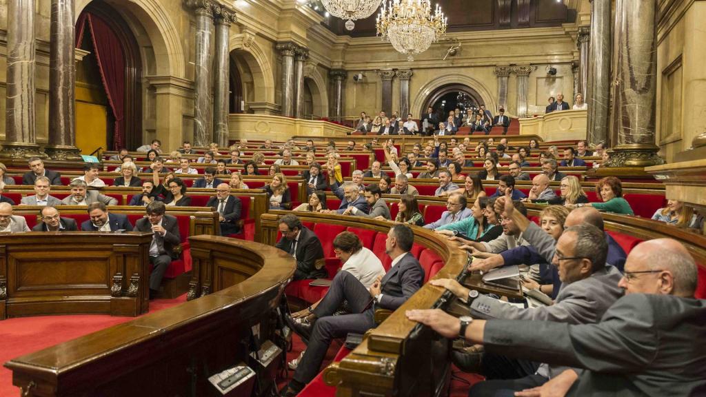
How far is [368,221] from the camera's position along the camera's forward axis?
15.0 feet

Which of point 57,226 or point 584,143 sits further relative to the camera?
point 584,143

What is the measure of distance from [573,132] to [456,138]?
2.79m

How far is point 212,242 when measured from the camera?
3.75m

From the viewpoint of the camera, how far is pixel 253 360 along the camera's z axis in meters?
2.32

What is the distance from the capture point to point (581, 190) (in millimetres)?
4664

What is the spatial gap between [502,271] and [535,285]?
562 mm

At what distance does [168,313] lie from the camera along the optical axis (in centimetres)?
192

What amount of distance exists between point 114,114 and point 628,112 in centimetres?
1115

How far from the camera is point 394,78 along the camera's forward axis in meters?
21.4

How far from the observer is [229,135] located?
1551cm

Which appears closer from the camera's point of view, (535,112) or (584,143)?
(584,143)

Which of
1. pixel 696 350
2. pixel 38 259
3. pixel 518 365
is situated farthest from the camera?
pixel 38 259

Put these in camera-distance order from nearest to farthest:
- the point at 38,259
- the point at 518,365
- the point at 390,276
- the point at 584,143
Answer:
1. the point at 518,365
2. the point at 390,276
3. the point at 38,259
4. the point at 584,143

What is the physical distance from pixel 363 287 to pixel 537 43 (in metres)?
18.7

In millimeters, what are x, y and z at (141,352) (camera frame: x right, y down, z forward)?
(-654, 477, 1720)

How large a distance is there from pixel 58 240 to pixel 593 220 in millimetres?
3870

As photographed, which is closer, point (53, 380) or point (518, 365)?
point (53, 380)

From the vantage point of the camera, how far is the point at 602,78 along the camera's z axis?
30.9 feet

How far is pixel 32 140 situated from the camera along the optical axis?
8.78 m

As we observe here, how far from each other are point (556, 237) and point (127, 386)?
6.45ft

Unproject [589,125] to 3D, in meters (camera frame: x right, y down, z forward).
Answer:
(4.18, -1.28, 9.82)

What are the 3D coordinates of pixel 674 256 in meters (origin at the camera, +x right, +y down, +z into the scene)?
(0.85, 0.15, 1.47)
